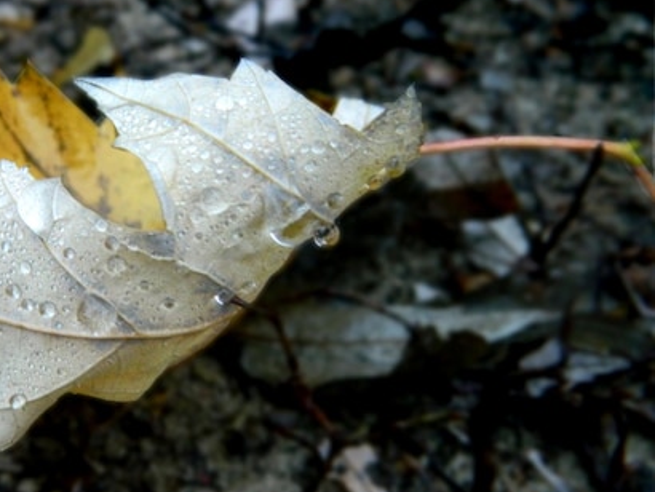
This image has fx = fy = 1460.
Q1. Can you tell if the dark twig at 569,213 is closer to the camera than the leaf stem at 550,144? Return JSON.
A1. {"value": false}

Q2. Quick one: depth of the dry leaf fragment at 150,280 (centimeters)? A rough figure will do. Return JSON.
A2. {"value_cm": 17}

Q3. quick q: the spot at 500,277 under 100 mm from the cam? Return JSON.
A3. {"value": false}

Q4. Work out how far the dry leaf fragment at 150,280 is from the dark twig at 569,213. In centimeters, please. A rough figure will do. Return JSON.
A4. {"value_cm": 8}

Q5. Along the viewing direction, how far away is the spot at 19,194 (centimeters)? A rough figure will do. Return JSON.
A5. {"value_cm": 17}

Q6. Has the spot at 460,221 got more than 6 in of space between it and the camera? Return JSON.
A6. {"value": true}

